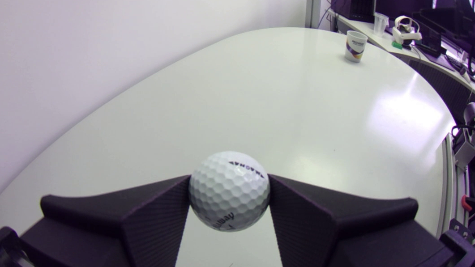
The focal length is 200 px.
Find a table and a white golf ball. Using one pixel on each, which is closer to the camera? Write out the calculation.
Table: pixel (290, 113), depth ~ 44.3 cm
White golf ball: pixel (229, 190), depth ~ 10.8 cm
Depths: 10.8 < 44.3
Closer to the camera: white golf ball
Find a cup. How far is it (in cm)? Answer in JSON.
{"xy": [356, 46], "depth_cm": 56.8}
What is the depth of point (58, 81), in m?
0.403
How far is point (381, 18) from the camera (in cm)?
78.4
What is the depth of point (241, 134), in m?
0.409
